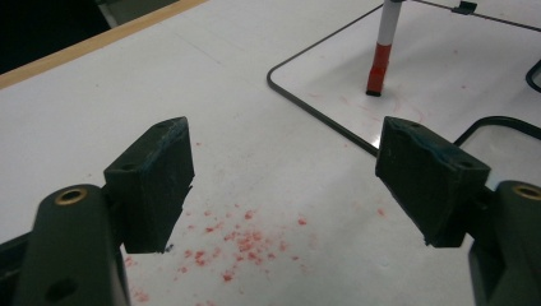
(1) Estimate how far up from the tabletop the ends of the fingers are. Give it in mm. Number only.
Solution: 71
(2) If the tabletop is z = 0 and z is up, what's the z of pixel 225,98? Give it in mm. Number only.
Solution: 0
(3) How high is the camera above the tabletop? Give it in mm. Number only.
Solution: 151
